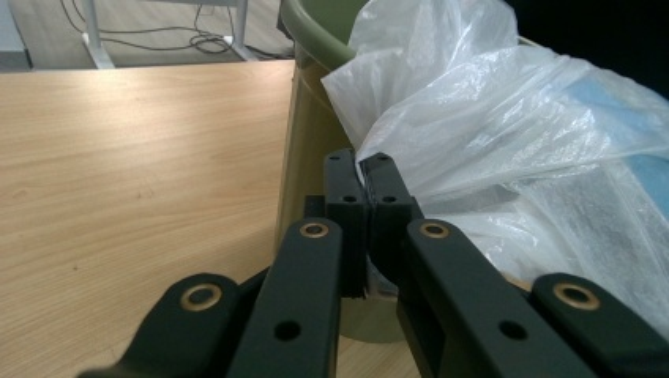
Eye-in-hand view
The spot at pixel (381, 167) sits 10.4 centimetres from the camera.
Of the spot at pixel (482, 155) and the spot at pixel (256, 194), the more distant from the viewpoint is the spot at pixel (256, 194).
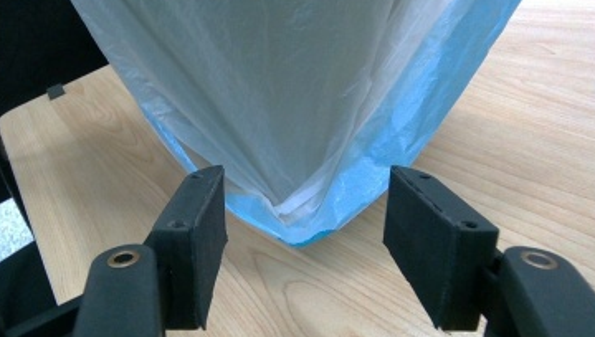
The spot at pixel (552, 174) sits 20.5 centimetres from the camera.
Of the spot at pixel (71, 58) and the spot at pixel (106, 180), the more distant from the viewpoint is the spot at pixel (71, 58).
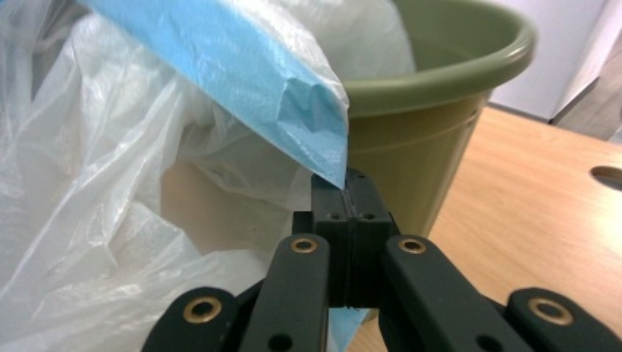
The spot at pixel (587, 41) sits 134.7 centimetres from the camera.
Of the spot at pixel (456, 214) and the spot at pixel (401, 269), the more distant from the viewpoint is the spot at pixel (456, 214).
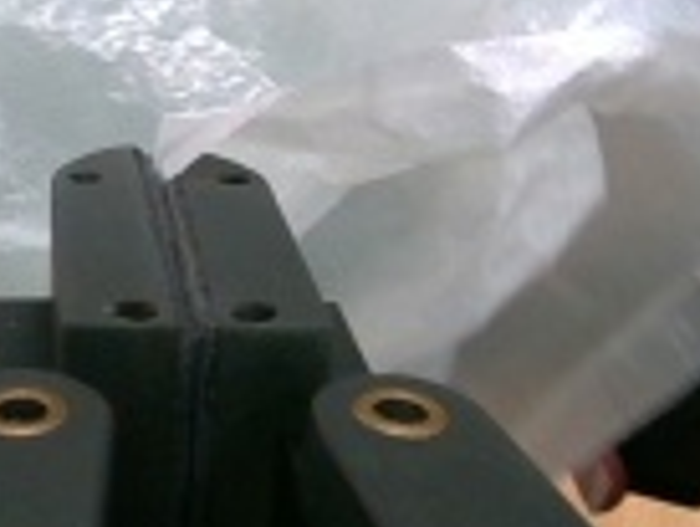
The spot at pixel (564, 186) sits 14.2 centimetres from the camera.
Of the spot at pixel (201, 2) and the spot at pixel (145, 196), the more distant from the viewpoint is the spot at pixel (201, 2).
